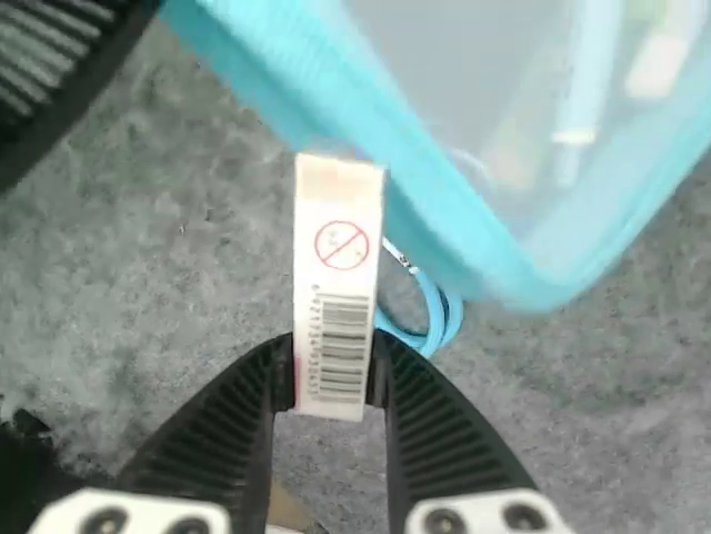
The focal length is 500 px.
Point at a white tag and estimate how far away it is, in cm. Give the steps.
Position in the image: (336, 284)
Endpoints: (293, 286), (375, 288)
Span in pixels = √((375 - 293)² + (288 - 286)²) = 82 px
Actual span ≈ 1.7 cm
Depth = focal length × actual span / span in pixels = 500 × 1.7 / 82 = 10.4 cm
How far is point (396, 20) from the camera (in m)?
0.160
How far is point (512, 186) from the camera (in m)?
0.179
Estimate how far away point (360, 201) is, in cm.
9.6
